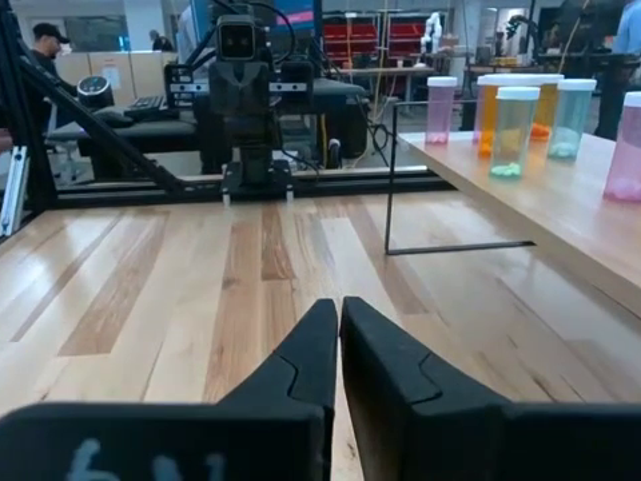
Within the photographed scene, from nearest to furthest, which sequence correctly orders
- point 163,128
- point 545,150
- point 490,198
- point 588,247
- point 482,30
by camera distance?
point 588,247 < point 490,198 < point 545,150 < point 163,128 < point 482,30

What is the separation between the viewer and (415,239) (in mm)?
590

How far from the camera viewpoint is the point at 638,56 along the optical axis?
4480 mm

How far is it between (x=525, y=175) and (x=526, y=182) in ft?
0.070

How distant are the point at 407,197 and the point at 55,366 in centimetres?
57.9

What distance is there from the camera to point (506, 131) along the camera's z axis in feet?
1.054

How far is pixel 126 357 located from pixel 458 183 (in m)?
0.310

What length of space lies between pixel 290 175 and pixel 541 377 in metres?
0.530

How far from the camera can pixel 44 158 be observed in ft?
2.245

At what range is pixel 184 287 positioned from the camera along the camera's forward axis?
0.469 meters

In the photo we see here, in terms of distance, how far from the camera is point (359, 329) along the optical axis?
0.279ft

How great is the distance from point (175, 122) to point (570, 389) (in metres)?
1.050

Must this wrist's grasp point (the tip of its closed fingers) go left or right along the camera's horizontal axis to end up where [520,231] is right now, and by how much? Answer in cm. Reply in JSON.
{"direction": "right", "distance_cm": 11.4}

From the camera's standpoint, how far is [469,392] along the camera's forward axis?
62 millimetres

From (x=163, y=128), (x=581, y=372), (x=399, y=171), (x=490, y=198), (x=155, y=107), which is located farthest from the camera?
(x=155, y=107)

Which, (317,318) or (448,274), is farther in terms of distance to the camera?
(448,274)

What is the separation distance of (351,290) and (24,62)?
591mm

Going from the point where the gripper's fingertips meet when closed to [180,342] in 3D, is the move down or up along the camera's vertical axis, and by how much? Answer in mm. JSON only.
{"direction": "down", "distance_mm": 73}

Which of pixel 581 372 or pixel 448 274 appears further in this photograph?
pixel 448 274

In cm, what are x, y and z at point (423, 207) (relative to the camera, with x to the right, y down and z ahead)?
(16.7, -5.3, 71.0)

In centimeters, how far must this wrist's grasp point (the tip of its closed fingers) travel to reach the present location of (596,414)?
7.6

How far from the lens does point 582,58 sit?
4643 mm

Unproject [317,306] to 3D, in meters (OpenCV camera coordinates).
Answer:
(-0.001, 0.015, 0.099)

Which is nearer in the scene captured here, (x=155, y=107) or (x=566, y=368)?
(x=566, y=368)

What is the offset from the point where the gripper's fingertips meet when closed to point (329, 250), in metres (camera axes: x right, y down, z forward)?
(0.006, -0.006, 0.450)

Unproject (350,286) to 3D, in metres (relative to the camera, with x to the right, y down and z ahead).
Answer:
(0.032, 0.050, 0.473)

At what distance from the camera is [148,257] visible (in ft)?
1.769
